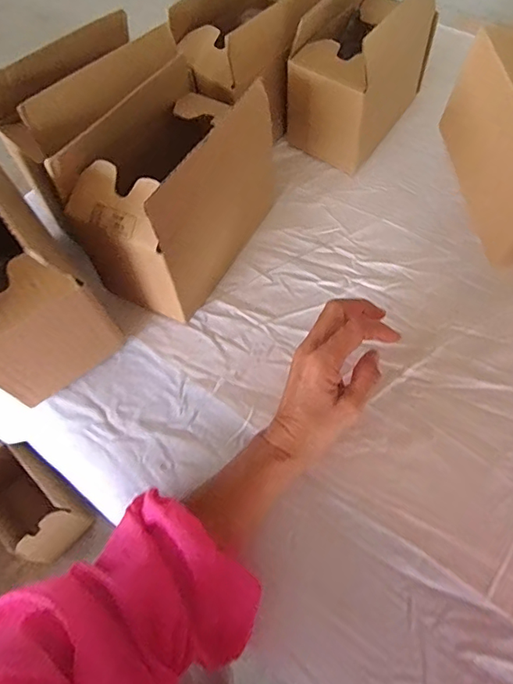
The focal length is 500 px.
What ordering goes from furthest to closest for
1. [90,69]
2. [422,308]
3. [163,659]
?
[422,308], [90,69], [163,659]

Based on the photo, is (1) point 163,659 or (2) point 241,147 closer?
(1) point 163,659

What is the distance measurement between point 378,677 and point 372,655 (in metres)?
0.012

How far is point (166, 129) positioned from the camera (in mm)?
454

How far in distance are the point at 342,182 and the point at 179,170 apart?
26.7cm

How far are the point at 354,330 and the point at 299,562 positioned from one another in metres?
0.173

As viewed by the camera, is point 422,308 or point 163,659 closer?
point 163,659

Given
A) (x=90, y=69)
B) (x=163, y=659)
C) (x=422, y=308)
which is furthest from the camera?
(x=422, y=308)

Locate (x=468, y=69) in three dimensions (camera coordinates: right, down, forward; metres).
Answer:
(0.188, -0.242, 0.396)

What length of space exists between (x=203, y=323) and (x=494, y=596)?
12.14 inches

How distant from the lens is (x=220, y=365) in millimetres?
456

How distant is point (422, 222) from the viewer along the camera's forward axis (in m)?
0.516

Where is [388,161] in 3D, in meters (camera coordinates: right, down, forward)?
(0.159, -0.218, 0.559)

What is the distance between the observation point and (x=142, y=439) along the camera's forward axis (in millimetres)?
438

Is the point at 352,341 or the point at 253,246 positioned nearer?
the point at 352,341

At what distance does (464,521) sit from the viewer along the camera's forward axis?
39.2 cm

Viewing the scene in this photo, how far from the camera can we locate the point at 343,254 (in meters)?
0.503

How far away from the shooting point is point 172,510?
35.7 cm

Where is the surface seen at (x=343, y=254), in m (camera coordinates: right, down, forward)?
(0.092, -0.094, 0.504)

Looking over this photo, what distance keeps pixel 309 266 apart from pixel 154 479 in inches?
9.42

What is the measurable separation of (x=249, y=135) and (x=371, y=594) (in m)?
0.368

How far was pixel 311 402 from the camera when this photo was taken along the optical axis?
1.220 feet

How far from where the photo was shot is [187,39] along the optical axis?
1.573 feet
